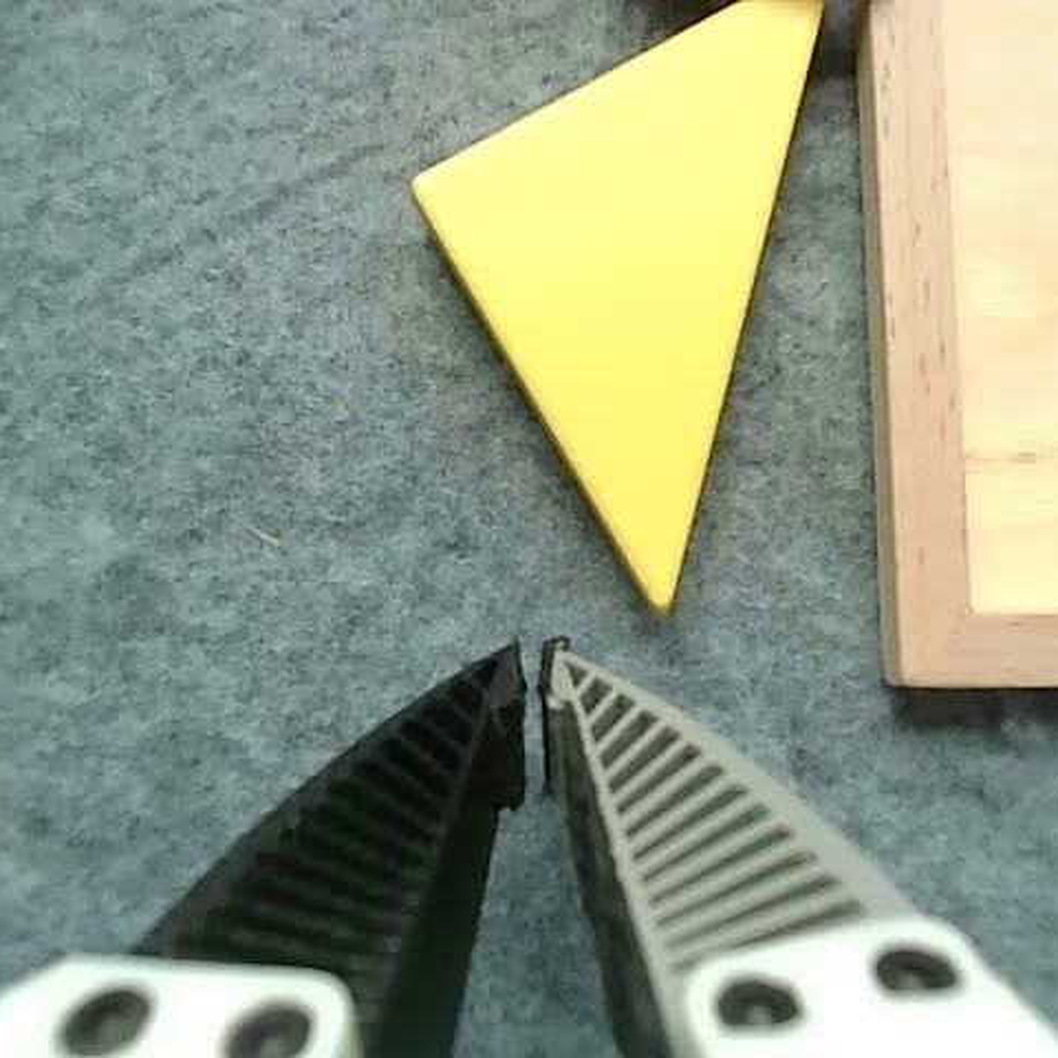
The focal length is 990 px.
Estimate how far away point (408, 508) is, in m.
0.140
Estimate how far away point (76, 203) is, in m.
0.147
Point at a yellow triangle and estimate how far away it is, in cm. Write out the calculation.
Location: (600, 230)
Opposite edges: (429, 226), (745, 306)
Apparent span = sqrt((745 - 429)**2 + (306 - 226)**2) = 326 px
Real span ~ 4.4 cm
Depth = focal length * real span / apparent span = 990 * 4.4 / 326 = 13.4 cm
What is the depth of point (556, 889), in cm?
13.4
